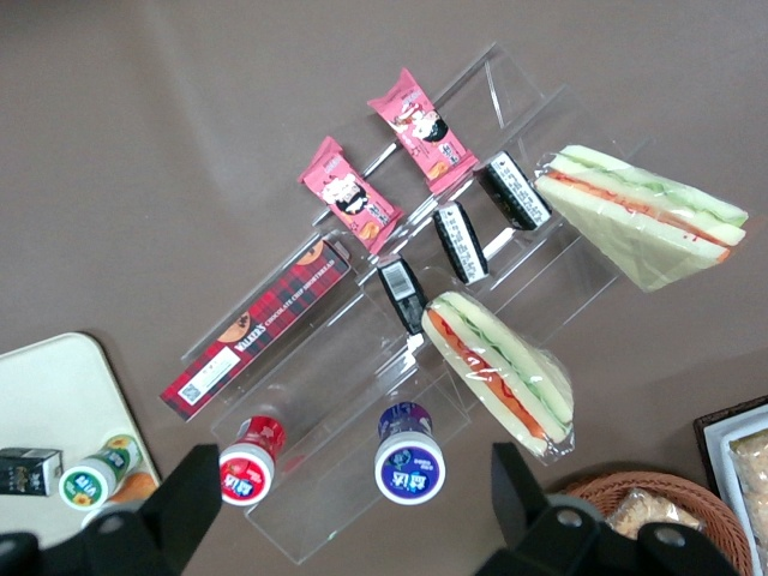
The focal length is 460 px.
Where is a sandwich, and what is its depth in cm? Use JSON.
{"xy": [663, 228], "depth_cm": 32.5}
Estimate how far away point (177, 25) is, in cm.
51.8
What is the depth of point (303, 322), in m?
0.562
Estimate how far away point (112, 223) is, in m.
0.552
